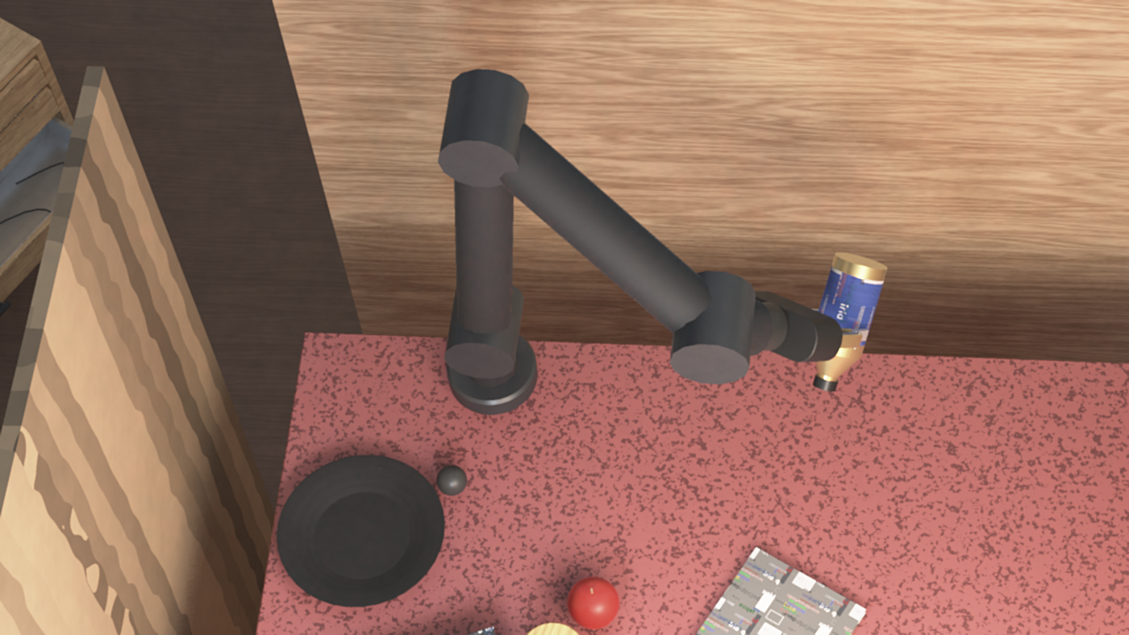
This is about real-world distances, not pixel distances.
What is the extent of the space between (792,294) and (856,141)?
1.301ft

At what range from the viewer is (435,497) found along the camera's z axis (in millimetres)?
2968

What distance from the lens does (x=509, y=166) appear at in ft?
8.413

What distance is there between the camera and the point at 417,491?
298.0 cm

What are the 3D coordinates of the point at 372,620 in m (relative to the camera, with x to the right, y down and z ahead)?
(-0.240, 0.379, 2.907)

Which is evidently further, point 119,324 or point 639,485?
point 639,485

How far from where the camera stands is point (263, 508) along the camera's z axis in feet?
11.700

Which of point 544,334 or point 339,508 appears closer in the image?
point 339,508

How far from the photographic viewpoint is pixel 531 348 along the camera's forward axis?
305.8 cm

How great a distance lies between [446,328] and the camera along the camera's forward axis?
11.739 feet

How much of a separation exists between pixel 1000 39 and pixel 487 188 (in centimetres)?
69.4

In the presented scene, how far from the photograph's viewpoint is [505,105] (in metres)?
2.562

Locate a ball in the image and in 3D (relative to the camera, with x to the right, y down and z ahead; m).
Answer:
(452, 480), at (-0.143, 0.208, 2.960)

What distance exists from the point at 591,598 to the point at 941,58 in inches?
31.50

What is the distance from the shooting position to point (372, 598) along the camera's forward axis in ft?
9.526

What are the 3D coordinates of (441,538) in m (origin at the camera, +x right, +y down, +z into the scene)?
(-0.155, 0.279, 2.937)

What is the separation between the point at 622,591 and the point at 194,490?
2.076 ft

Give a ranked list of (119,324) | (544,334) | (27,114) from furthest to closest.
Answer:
(27,114) → (544,334) → (119,324)
